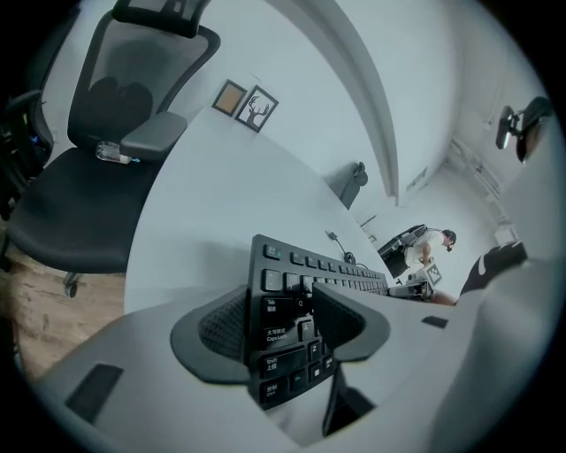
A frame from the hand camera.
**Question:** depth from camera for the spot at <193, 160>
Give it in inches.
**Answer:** 6.6 inches from the camera.

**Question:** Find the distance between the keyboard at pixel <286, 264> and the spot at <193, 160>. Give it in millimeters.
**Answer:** It's about 199 millimeters.

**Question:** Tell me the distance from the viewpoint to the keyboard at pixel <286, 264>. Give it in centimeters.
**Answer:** The keyboard at pixel <286, 264> sits about 10.3 centimeters away.

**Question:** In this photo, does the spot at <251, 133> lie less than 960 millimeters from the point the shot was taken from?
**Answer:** Yes.

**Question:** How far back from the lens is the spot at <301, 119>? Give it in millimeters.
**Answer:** It's roughly 638 millimeters from the lens.

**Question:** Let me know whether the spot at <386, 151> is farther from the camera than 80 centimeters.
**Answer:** Yes.

